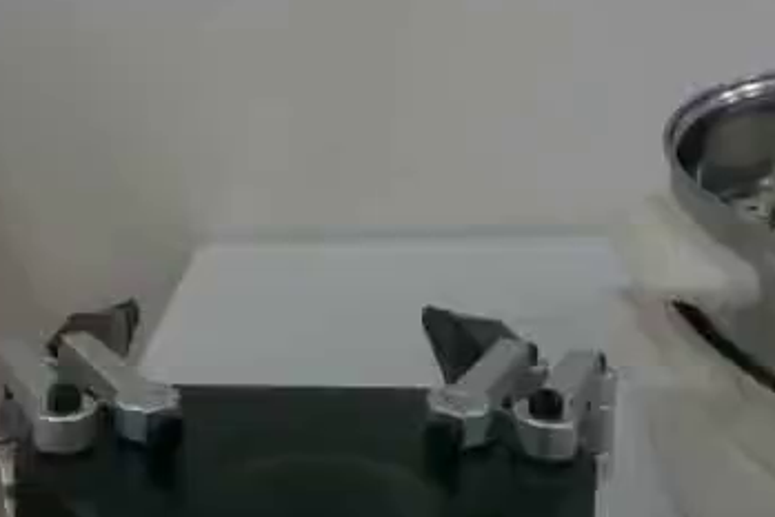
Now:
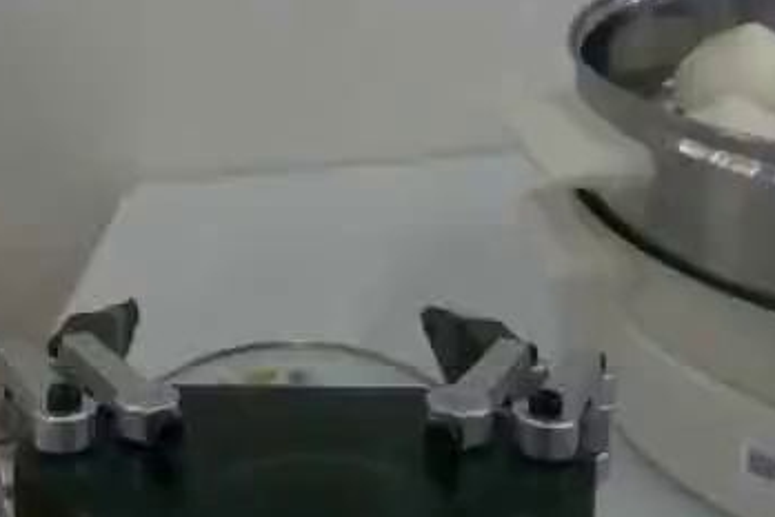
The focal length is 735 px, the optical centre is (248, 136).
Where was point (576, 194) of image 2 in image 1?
[674, 305]
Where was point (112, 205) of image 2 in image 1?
[182, 260]
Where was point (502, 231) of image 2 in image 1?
[581, 318]
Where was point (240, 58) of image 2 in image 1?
[318, 125]
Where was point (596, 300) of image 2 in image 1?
[688, 410]
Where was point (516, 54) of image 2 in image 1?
[598, 135]
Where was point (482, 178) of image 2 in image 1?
[560, 259]
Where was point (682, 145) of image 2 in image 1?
out of view
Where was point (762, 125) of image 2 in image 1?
out of view
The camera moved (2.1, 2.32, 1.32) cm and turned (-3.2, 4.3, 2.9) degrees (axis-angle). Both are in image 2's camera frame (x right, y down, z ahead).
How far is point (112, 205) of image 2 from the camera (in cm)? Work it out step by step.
Same point in image 1: (182, 260)
Lens distortion: small
Corrected for the turn = (182, 260) rotated by (3.2, -4.3, -2.9) degrees = (132, 224)
Shift in x = 132 - 112 = 20 px
Pixels from centre = 132 - 248 = -116 px
Depth = (focal length * move right - pixels from centre * move ahead) / shift = (735 * 2.1 - (-116) * 1.32) / 20 = (1543.5 - (-153.12)) / 20 = 1696.62 / 20 = 84.8 cm
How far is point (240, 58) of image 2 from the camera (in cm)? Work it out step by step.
Same point in image 1: (318, 125)
Lens distortion: small
Corrected for the turn = (318, 125) rotated by (3.2, -4.3, -2.9) degrees = (261, 82)
Shift in y = 82 - 58 = 24 px
Pixels from centre = 82 - 136 = -54 px
Depth = (focal length * move down - pixels from centre * move ahead) / shift = (735 * 2.32 - (-54) * 1.32) / 24 = (1705.2 - (-71.28)) / 24 = 1776.48 / 24 = 74.0 cm
